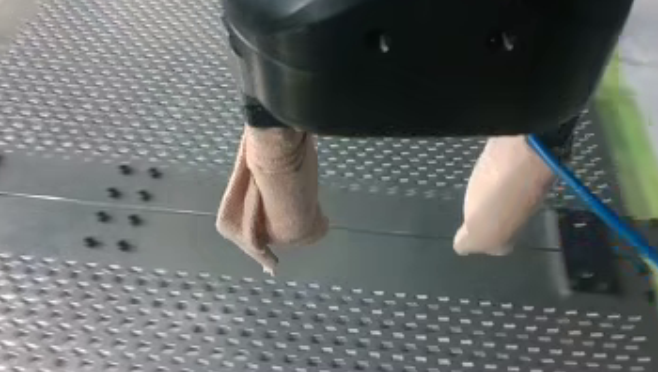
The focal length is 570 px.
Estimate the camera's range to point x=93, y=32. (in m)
Depth: 0.745 m.
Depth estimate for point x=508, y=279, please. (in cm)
Around 53.6 cm.
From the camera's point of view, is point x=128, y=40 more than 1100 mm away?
no
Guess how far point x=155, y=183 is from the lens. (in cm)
Roughly 59.2 cm.
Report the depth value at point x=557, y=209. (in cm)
About 58.7 cm from the camera.
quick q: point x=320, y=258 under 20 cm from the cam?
no
